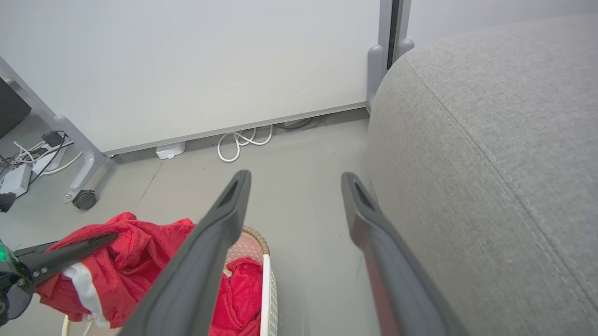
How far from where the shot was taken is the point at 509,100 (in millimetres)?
186

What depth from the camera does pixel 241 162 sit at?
729 millimetres

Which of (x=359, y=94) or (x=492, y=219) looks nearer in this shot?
(x=492, y=219)

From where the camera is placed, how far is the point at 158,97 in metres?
0.648

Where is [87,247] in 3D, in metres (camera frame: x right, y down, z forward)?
(-0.208, 0.081, 0.217)

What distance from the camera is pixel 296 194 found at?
1.977 feet

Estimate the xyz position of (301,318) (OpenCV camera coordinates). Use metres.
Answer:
(0.009, 0.276, 0.407)

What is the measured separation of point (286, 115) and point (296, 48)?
199 millimetres

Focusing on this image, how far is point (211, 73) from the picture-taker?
0.607 meters

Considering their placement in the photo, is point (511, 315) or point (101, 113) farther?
point (101, 113)

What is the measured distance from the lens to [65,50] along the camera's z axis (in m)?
0.537

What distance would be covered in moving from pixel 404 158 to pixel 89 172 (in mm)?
929

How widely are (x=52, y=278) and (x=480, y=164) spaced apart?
381 millimetres

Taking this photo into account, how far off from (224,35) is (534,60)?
1.866 ft

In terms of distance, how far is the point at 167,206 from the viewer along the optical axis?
0.652m

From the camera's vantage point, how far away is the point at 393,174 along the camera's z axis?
300 mm

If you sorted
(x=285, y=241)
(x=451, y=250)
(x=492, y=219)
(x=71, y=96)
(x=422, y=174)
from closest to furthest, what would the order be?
1. (x=492, y=219)
2. (x=451, y=250)
3. (x=422, y=174)
4. (x=285, y=241)
5. (x=71, y=96)

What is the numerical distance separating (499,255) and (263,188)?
0.545m

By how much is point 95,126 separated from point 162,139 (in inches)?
7.88

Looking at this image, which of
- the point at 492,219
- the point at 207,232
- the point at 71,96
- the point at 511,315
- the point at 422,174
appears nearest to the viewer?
the point at 207,232

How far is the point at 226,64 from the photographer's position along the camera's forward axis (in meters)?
0.593

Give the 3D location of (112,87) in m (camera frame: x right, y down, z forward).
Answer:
(-0.511, -0.220, 0.615)
